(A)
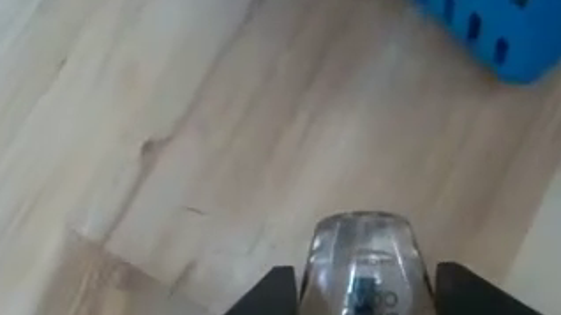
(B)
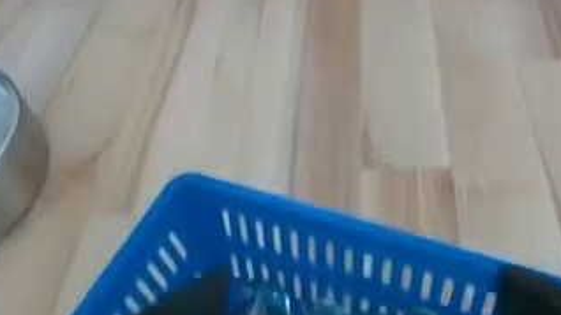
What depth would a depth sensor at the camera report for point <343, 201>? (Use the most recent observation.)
Somewhere near 27 centimetres.
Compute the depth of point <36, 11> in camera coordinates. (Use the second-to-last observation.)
Around 14 centimetres.
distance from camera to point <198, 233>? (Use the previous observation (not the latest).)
Depth: 12 centimetres.
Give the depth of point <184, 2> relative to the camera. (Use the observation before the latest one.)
13 centimetres.
